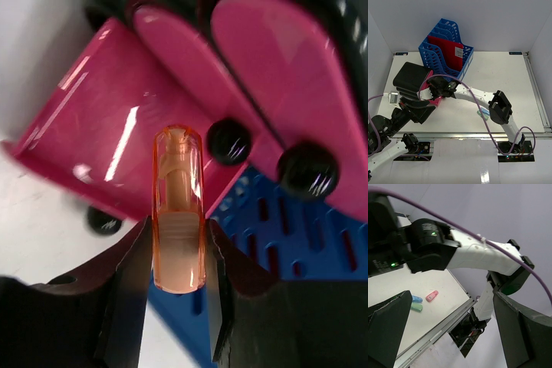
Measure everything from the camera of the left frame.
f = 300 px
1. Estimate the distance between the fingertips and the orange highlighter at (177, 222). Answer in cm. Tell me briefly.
Close to 1.1 centimetres.
